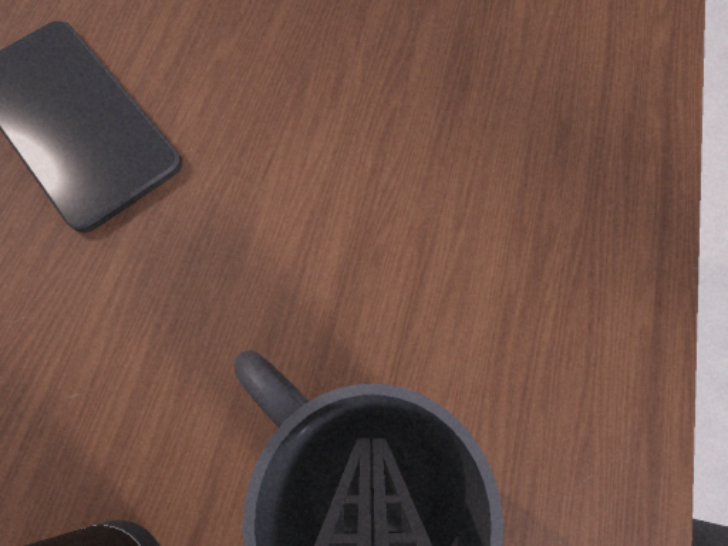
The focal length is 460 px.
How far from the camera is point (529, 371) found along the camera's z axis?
24.0 centimetres

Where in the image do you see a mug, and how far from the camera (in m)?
(309, 498), 0.215 m

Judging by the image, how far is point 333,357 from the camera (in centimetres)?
24.3

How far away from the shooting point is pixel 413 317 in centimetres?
25.0

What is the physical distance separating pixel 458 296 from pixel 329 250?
3.01 inches

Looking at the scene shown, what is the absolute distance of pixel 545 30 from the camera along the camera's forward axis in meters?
0.318

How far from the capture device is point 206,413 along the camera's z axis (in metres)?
0.235

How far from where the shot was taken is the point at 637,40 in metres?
0.314

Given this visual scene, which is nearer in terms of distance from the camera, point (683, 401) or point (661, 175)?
point (683, 401)

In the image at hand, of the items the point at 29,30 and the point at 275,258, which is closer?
the point at 275,258

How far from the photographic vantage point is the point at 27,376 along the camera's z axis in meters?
0.242

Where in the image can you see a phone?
(78, 128)

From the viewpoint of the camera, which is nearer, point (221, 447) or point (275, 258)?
point (221, 447)

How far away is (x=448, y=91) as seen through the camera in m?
0.301

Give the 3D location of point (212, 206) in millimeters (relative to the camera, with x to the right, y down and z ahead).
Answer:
(-90, -39, 275)

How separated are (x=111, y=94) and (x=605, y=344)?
327 mm

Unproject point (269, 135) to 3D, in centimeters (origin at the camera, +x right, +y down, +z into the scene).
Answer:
(-5.9, -8.6, 29.2)

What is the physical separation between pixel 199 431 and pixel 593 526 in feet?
0.632

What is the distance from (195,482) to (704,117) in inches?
63.26
